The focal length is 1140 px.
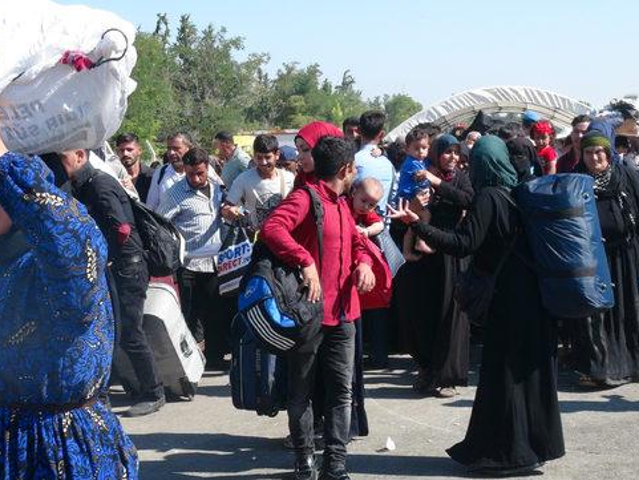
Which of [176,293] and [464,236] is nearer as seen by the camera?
[464,236]

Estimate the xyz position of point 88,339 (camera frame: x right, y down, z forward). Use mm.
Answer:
(-647, 279, 3183)

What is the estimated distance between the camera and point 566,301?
6149 millimetres

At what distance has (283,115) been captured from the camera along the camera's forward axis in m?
75.7

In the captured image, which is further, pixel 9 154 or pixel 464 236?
pixel 464 236

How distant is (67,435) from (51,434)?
0.15ft

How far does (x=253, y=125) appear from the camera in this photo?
6903cm

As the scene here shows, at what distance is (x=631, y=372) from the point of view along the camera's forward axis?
8629 millimetres

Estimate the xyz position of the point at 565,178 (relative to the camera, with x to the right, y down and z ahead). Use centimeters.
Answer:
(137, -34, 642)

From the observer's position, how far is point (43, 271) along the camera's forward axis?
9.79 ft

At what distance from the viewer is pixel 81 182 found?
23.2 feet

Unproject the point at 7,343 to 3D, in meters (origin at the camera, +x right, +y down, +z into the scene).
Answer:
(-0.87, 0.29, 3.16)

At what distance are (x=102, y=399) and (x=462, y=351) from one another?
5.02 metres

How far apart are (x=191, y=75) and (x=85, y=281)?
199 feet

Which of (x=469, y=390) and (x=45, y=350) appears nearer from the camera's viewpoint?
(x=45, y=350)

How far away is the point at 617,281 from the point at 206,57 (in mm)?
56431

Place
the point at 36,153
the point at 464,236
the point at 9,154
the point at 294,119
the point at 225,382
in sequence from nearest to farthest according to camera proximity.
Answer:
the point at 9,154 → the point at 36,153 → the point at 464,236 → the point at 225,382 → the point at 294,119

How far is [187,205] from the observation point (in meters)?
9.46

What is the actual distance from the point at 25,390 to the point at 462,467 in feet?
12.6

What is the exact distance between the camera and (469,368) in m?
9.43

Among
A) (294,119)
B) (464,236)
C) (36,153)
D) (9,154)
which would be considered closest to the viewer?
(9,154)

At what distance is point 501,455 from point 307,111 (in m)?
71.9

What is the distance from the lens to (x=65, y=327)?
3125mm
